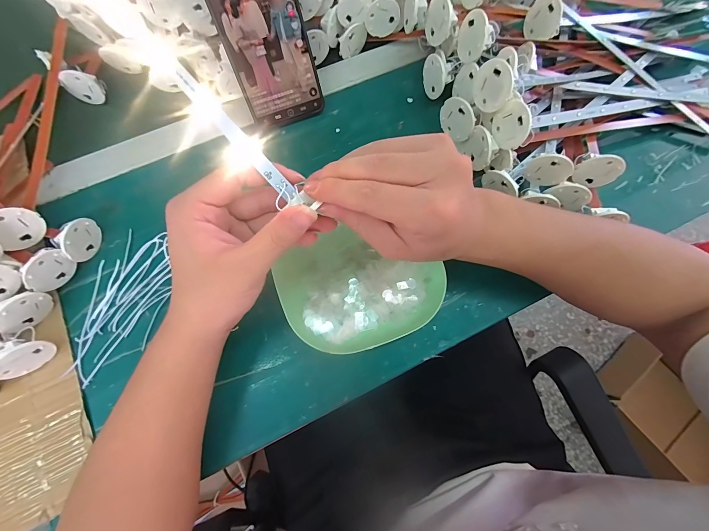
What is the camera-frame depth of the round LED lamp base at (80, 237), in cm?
27.8
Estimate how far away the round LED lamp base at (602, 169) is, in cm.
29.1
